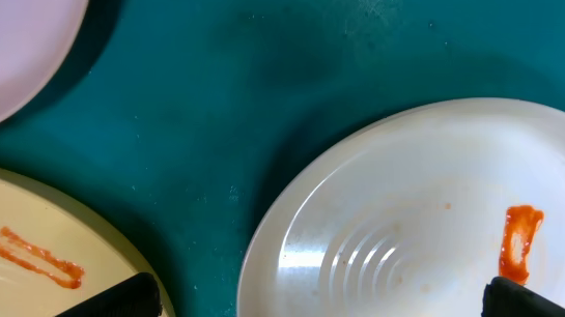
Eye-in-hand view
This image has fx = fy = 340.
> The white plate seen at column 369, row 268 on the left side of the tool?
no
> If you want to line up with the yellow plate seen at column 31, row 208, is it a left or a right move?
left
> How far forward, along the gripper's axis, is the white plate seen at column 369, row 268 from the tips of the jaws (centimeters)? Roughly is fine.
5
> Report the distance the yellow plate seen at column 31, row 208 lies ahead of the fingertips along the gripper's heading. Use centimeters. Roughly is fine.
5
